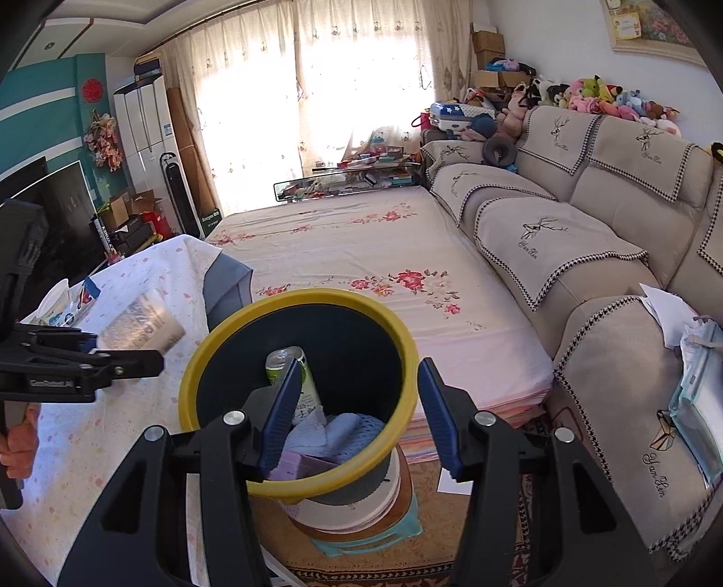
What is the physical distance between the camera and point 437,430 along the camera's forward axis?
8.2 centimetres

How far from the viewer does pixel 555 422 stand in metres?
0.65

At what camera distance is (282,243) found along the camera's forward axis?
1592mm

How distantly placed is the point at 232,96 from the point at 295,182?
114.4 centimetres

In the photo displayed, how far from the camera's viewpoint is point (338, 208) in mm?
1978

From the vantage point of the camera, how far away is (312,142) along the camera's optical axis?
92.60 inches

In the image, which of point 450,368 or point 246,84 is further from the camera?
point 246,84

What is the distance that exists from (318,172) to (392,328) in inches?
93.62

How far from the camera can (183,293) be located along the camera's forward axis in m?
0.31

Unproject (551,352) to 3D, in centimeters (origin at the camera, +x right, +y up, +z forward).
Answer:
(57.3, -17.5, 69.0)

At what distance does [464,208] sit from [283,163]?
6.214 feet

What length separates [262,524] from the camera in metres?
0.57

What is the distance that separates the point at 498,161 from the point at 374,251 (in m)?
1.14

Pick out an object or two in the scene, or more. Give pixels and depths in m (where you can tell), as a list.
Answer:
- green drink can (305, 376)
- bin (252, 487): 0.150 m
- bottle (143, 328)
- lilac box (302, 467): 0.232 m
- pale blue cloth (334, 435): 0.320 m
- dotted white tablecloth (88, 430)

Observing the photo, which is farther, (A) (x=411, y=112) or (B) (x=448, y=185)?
(A) (x=411, y=112)

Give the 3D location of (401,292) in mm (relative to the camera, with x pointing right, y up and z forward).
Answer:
(157, 5, 1084)

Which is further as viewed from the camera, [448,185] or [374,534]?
[448,185]

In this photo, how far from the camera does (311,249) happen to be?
1.48 m
